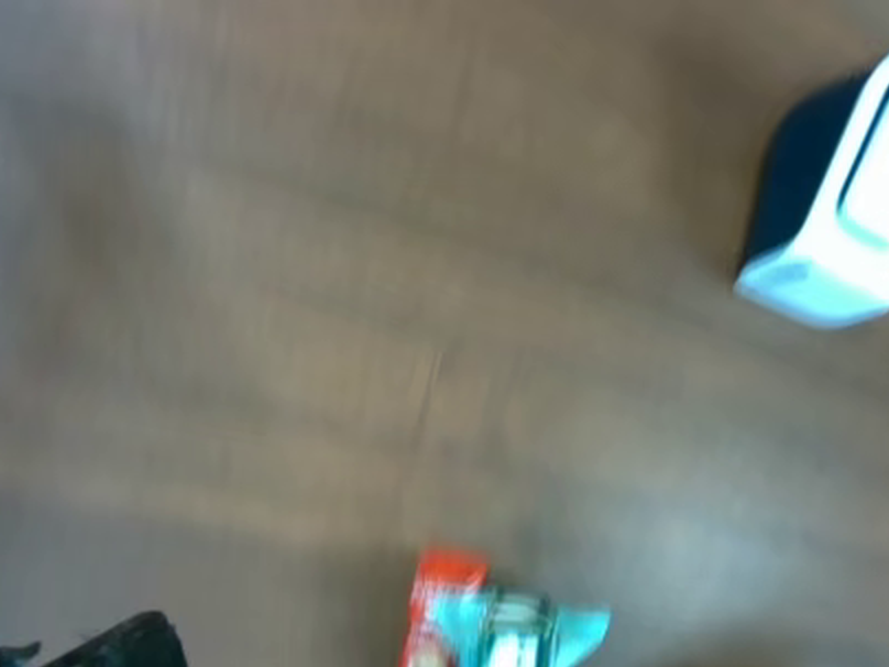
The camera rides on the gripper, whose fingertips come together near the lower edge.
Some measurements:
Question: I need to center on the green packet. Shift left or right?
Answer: left

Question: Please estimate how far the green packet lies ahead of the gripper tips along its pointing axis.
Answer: 13.4 cm

